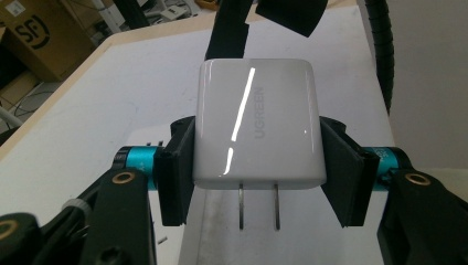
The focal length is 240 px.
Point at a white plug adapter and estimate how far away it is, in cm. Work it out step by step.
Pixel: (258, 150)
Opposite edges: (195, 124), (319, 124)
Size in the image = 319 − 195 = 124 px
Physical size ≈ 4.2 cm
Depth = focal length × physical size ÷ size in the image = 240 × 4.2 ÷ 124 = 8.1 cm
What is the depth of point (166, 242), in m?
0.170
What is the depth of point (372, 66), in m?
0.268
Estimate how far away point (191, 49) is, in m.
0.415
